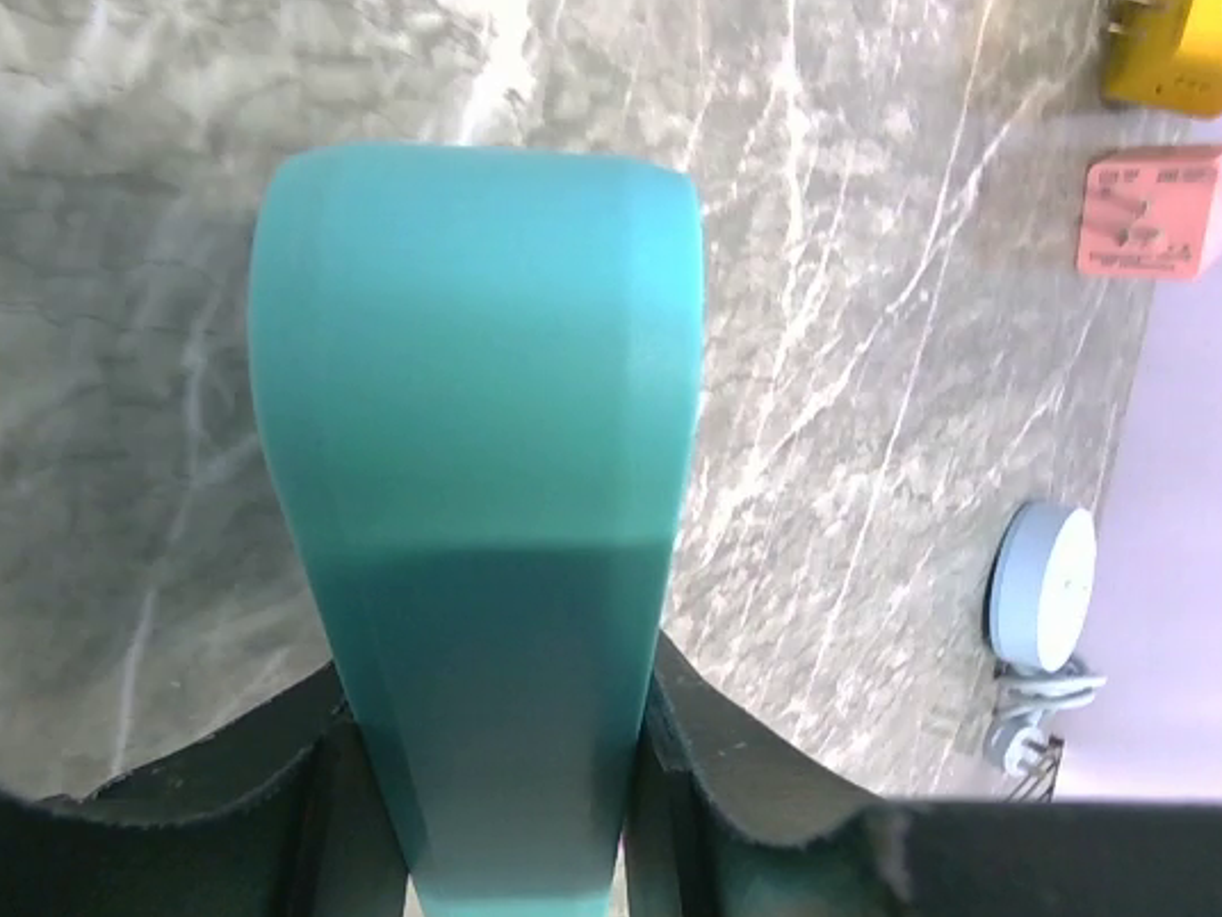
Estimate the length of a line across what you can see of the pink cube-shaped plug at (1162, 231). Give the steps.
Actual span ≈ 6.4 cm
Edge pixels: (1162, 149), (1162, 277)
Span in pixels = 277 - 149 = 128 px
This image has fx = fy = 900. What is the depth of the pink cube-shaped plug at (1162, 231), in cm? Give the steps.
Depth = focal length * actual span / span in pixels = 900 * 6.4 / 128 = 45.0 cm
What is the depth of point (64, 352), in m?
0.145
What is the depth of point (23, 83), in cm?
13.2
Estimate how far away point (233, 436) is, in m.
0.170
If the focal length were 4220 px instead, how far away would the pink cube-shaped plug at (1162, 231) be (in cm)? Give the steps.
Depth = focal length * actual span / span in pixels = 4220 * 6.4 / 128 = 211.0 cm
